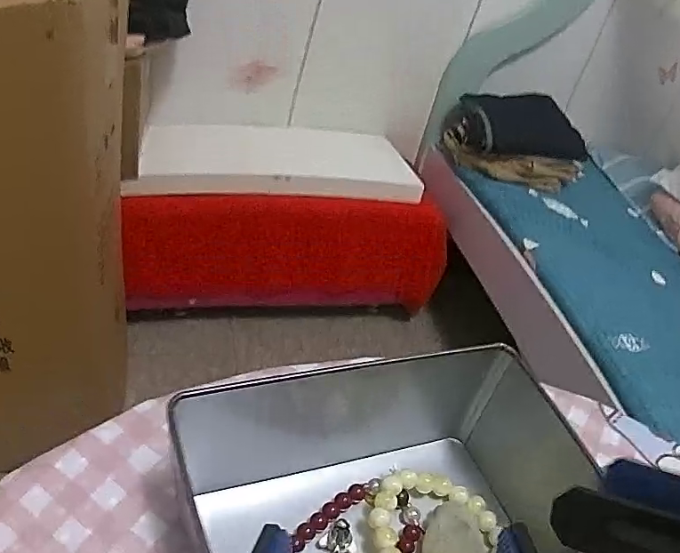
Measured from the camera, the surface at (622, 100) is 5 feet away.
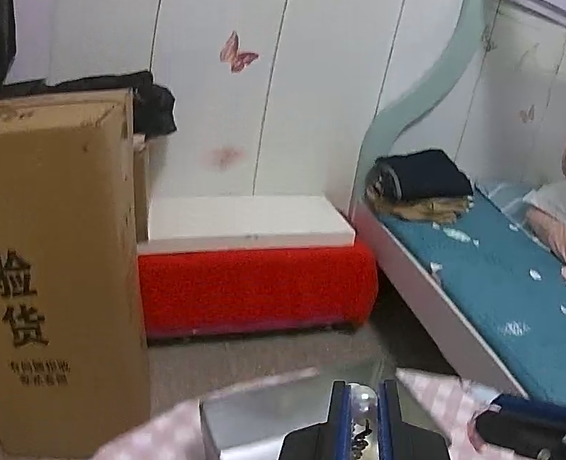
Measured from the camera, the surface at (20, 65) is 4 feet away.
